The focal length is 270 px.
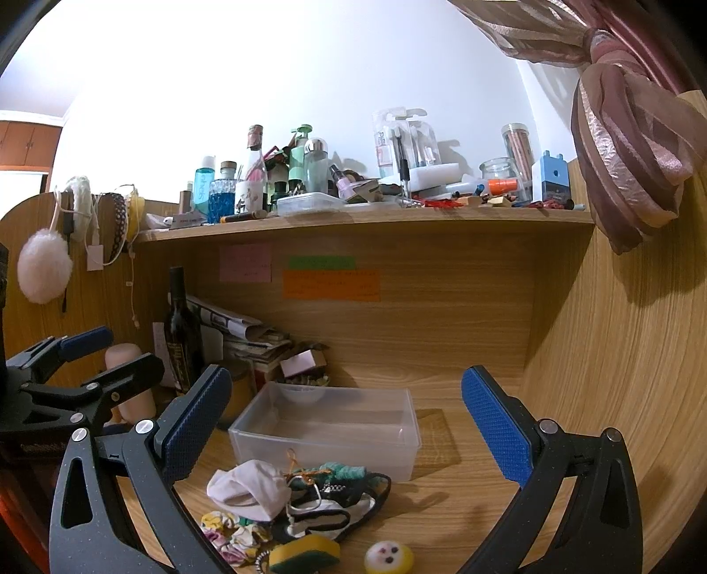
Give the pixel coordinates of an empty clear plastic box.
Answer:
(327, 428)

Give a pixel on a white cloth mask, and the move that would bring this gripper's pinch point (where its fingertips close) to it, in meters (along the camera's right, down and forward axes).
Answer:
[248, 488], offset (-0.102, 0.163, 0.085)

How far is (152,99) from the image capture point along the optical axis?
624 millimetres

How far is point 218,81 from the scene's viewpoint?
55.4 centimetres

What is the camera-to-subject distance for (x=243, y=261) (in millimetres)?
589

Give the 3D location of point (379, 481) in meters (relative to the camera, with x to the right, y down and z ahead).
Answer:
(0.042, 0.234, 0.280)

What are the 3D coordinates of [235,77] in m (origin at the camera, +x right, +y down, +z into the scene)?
(-0.312, -0.608, 0.541)

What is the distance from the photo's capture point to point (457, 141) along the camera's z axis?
455 mm

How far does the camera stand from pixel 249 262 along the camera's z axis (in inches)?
23.04

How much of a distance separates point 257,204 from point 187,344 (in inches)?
10.45

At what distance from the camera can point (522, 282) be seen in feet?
1.475

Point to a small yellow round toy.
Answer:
(389, 557)

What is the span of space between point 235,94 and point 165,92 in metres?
0.395

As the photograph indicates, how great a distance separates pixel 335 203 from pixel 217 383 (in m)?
0.266

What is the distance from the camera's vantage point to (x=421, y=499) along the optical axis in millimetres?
268

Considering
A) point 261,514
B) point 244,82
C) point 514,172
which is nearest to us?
point 261,514

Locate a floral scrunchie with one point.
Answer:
(226, 530)

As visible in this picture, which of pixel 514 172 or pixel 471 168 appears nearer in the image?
pixel 514 172

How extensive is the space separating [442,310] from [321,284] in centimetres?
24.7

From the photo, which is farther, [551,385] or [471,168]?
[471,168]

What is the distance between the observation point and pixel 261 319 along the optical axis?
600 millimetres

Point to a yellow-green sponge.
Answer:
(305, 552)
